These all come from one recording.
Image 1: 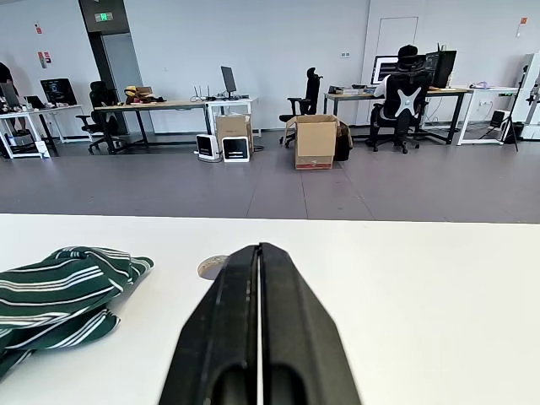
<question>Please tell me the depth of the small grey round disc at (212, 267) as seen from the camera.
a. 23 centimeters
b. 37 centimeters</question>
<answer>b. 37 centimeters</answer>
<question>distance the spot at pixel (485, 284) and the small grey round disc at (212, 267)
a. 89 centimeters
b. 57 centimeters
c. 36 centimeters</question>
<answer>c. 36 centimeters</answer>
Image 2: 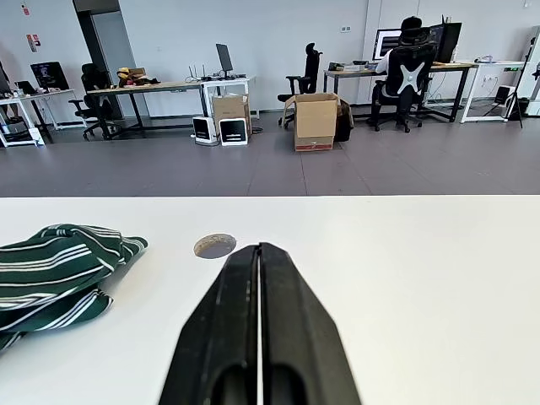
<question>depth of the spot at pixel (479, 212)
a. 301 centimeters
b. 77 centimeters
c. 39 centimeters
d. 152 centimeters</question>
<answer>c. 39 centimeters</answer>
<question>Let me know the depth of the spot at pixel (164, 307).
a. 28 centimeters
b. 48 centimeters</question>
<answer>a. 28 centimeters</answer>
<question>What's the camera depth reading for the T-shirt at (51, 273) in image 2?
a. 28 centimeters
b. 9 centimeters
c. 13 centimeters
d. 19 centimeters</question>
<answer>a. 28 centimeters</answer>
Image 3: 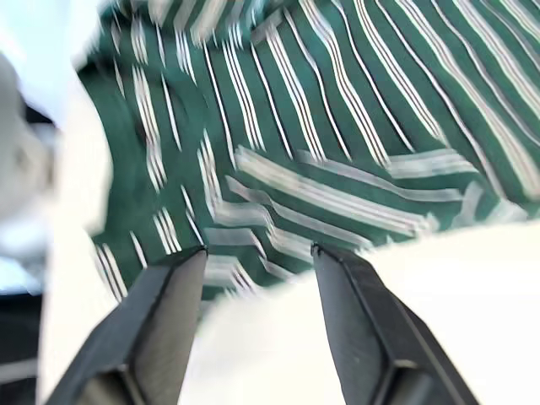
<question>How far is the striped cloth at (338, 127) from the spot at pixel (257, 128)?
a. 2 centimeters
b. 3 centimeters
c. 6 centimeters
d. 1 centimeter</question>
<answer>c. 6 centimeters</answer>
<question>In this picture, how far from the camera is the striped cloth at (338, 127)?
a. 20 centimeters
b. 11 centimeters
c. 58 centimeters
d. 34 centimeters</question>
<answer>a. 20 centimeters</answer>
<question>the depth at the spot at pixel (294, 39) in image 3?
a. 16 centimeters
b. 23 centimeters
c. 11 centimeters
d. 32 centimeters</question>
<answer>b. 23 centimeters</answer>
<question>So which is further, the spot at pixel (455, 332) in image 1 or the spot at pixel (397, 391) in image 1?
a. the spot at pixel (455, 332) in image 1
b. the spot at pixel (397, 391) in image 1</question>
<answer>a. the spot at pixel (455, 332) in image 1</answer>
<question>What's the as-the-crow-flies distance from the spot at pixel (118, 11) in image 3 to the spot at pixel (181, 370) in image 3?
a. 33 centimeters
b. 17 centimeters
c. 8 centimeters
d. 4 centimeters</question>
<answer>a. 33 centimeters</answer>
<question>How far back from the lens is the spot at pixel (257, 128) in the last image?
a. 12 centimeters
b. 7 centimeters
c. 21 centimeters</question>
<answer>c. 21 centimeters</answer>
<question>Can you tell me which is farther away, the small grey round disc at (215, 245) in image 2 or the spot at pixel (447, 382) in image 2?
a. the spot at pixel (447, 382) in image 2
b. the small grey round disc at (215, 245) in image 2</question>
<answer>b. the small grey round disc at (215, 245) in image 2</answer>
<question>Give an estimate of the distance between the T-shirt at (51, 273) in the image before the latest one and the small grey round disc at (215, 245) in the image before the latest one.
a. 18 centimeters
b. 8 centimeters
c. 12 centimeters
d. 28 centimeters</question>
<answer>a. 18 centimeters</answer>
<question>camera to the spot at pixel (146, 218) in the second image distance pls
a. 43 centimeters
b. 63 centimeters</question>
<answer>a. 43 centimeters</answer>
